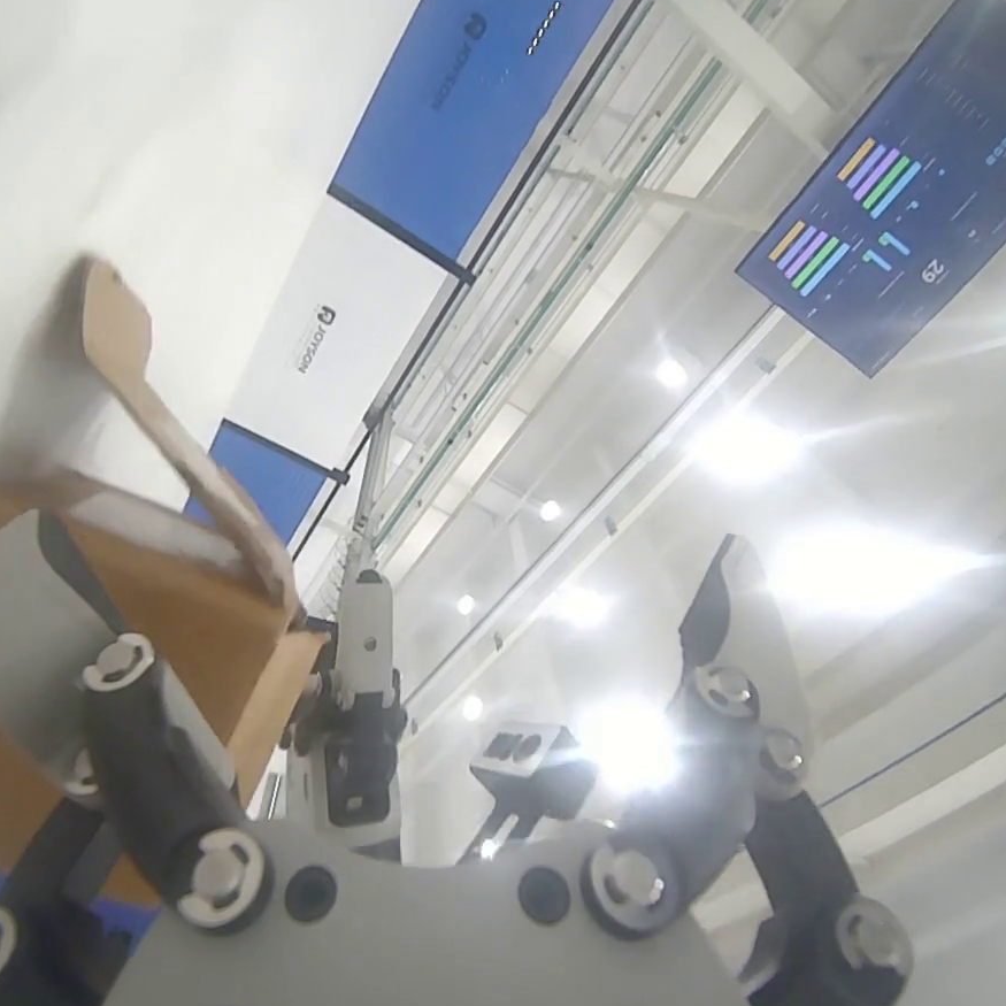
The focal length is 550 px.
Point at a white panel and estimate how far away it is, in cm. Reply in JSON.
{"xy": [340, 312], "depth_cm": 308.8}
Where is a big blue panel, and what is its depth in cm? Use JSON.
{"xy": [490, 81], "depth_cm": 251.9}
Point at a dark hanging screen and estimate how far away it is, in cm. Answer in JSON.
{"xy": [927, 174], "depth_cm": 242.2}
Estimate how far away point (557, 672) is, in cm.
541.8
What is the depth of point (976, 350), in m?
3.246
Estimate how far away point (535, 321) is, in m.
4.973
